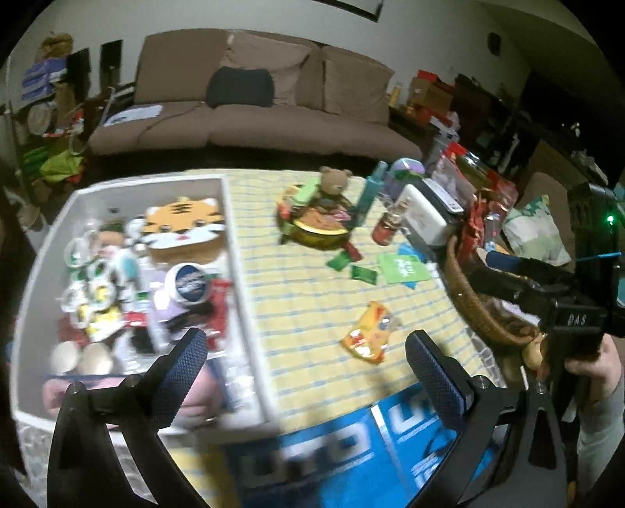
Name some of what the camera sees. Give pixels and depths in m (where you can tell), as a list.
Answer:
- pink cloth [191, 395]
- round cream tin [189, 283]: 0.279 m
- yellow checked cloth [312, 281]: 0.412 m
- orange snack packet [367, 335]: 0.341 m
- tiger-face case [183, 226]: 0.347 m
- white box [242, 296]: 0.247 m

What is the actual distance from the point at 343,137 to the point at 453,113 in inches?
62.57

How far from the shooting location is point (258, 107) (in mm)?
1111

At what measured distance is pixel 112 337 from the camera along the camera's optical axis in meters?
0.238

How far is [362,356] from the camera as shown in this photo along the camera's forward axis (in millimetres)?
324

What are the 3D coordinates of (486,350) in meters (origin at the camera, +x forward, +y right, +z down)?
(0.380, 0.383, 0.193)

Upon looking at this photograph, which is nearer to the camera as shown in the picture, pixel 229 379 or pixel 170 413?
pixel 170 413

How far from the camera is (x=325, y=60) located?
46.81 inches

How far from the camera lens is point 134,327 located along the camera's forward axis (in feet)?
0.824

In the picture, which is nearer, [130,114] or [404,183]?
[404,183]

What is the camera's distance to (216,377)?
0.197m

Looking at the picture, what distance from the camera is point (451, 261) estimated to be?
45.3cm

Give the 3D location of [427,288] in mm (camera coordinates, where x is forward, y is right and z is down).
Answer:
(468, 257, 63)

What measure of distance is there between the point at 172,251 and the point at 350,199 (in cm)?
46.5

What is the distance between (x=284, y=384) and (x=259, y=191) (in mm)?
438

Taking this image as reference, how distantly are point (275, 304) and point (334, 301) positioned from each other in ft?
0.323

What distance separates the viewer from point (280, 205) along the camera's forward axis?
457 mm

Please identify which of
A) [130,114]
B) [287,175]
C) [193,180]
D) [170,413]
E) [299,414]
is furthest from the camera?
[130,114]
